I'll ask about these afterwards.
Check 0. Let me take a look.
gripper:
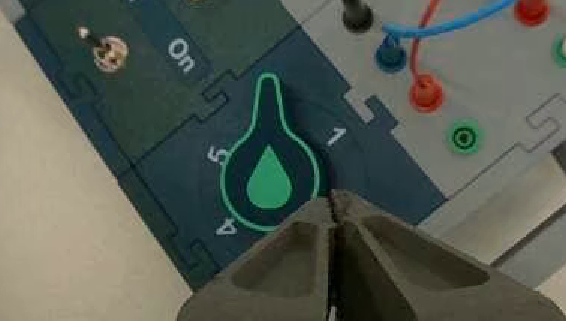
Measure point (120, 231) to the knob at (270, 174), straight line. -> It comes to 157 mm.
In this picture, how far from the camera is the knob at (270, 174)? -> The camera is 265 mm from the knob at (270, 174).
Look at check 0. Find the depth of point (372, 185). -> Estimated at 270 mm.
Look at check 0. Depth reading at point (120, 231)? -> 387 mm from the camera.
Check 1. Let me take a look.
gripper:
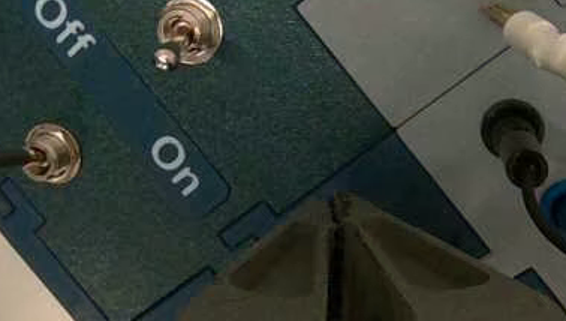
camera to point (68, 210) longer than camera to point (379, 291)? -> yes
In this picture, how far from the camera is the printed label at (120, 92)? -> The printed label at (120, 92) sits about 164 mm away.
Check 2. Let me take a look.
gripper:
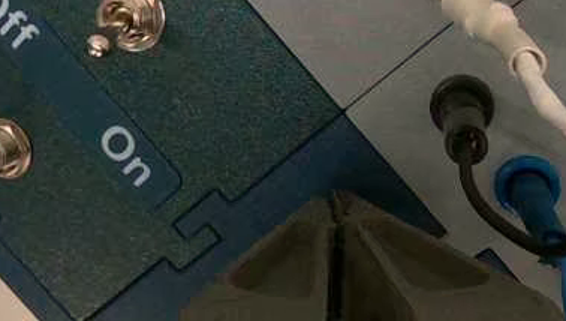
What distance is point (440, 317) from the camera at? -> I'd say 82 mm.
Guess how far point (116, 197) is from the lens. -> Looks like 168 mm.
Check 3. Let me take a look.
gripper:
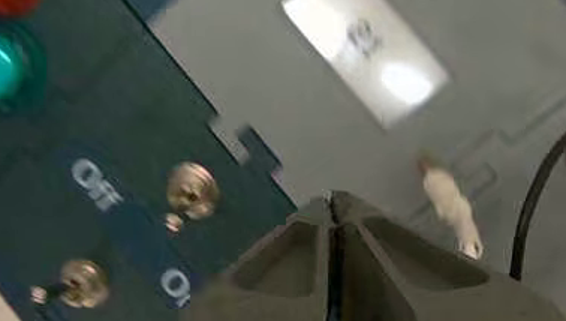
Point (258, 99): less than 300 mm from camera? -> yes
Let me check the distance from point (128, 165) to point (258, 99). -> roughly 51 mm
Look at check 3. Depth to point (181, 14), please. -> Looks like 200 mm.
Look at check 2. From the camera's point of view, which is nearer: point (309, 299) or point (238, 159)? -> I'd say point (309, 299).
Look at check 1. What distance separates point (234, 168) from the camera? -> Its depth is about 163 mm.
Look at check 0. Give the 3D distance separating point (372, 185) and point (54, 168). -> Roughly 222 mm.
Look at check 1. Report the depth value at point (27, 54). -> It's about 167 mm away.
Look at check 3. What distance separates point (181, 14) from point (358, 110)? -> They're about 64 mm apart.
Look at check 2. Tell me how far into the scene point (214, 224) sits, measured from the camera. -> Depth: 164 mm.
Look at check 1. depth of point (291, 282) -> About 93 mm from the camera.
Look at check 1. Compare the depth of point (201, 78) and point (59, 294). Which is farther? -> Farther: point (59, 294)
